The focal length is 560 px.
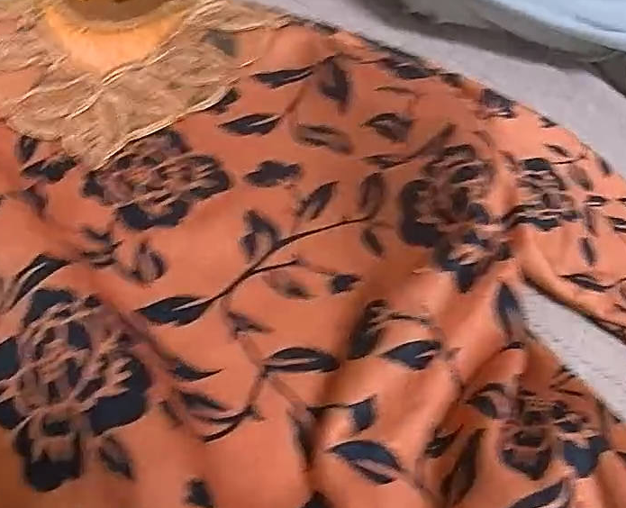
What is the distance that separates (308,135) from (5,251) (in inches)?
5.52

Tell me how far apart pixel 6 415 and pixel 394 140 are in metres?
0.19

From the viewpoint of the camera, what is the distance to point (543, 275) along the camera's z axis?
9.98 inches

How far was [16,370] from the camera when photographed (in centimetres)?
15.4

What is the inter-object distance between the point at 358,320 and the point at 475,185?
0.08 m

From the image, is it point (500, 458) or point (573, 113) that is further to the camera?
point (573, 113)

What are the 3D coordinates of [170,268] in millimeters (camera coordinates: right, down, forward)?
(-53, 5, 203)

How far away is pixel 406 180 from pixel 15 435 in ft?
0.59

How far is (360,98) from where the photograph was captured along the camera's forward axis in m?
0.26

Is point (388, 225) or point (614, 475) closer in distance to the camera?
point (614, 475)

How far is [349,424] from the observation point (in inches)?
6.84

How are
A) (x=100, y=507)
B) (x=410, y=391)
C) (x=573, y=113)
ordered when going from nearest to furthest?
(x=100, y=507)
(x=410, y=391)
(x=573, y=113)

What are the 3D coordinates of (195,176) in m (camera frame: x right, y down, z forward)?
(-0.050, -0.034, 0.233)

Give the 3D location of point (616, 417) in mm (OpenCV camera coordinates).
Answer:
(118, 57, 182)

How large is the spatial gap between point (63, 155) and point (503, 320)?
19.5cm

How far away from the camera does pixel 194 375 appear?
17.7 centimetres

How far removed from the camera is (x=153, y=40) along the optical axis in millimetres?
268

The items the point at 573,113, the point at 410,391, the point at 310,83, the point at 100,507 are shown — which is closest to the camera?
the point at 100,507

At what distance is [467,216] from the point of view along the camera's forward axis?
21.9cm

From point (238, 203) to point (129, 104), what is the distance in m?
0.08

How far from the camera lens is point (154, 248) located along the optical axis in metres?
0.21

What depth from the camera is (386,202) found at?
0.23 m

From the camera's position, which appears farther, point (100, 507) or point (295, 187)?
point (295, 187)
